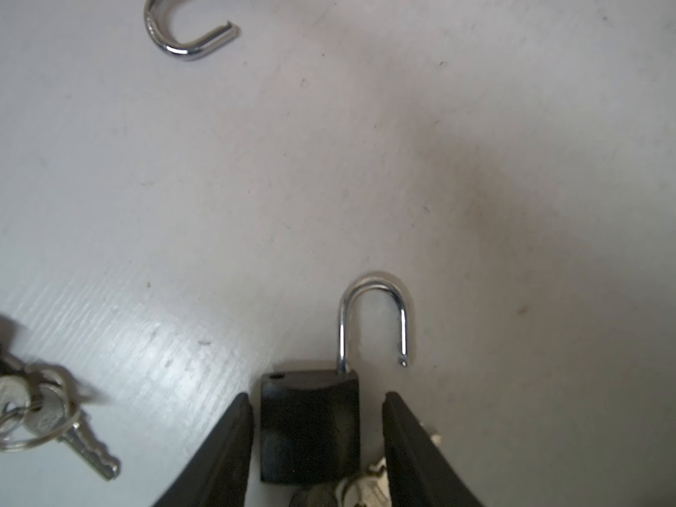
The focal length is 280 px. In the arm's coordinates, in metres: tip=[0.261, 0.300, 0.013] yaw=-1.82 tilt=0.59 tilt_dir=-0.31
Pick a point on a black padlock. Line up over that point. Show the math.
Black padlock: at (309, 426)
Where the gripper would land: (316, 408)
Offset right in the image ≈ -0.002 m
Offset up in the image ≈ -0.003 m
Image right, in the arm's axes = (cos(yaw), sin(yaw)) = (cos(-1.82), sin(-1.82)) = (-0.247, -0.969)
Image up, in the arm's axes = (-sin(yaw), cos(yaw)) = (0.969, -0.247)
Move = offset right * image right + offset up * image up = -0.002 * (-0.247, -0.969) + (-0.003) * (0.969, -0.247) = (-0.002, 0.003) m
New position = tip + move = (0.261, 0.300) + (-0.002, 0.003) = (0.259, 0.303) m
Length of the move = sqrt((-0.002)^2 + 0.003^2) = 0.004 m
Already lined up (within 0.02 m)? 0.004 < 0.02, so yes
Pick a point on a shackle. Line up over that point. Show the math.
Shackle: at (375, 282)
Where the gripper would land: (316, 408)
Offset right in the image ≈ 0.021 m
Offset up in the image ≈ 0.038 m
Image right, in the arm's axes = (cos(yaw), sin(yaw)) = (cos(-1.82), sin(-1.82)) = (-0.247, -0.969)
Image up, in the arm's axes = (-sin(yaw), cos(yaw)) = (0.969, -0.247)
Move = offset right * image right + offset up * image up = 0.021 * (-0.247, -0.969) + 0.038 * (0.969, -0.247) = (0.032, -0.030) m
New position = tip + move = (0.261, 0.300) + (0.032, -0.030) = (0.293, 0.270) m
Length of the move = sqrt(0.032^2 + (-0.030)^2) = 0.044 m
Already lined up (within 0.02 m)? 0.044 >= 0.02, so no
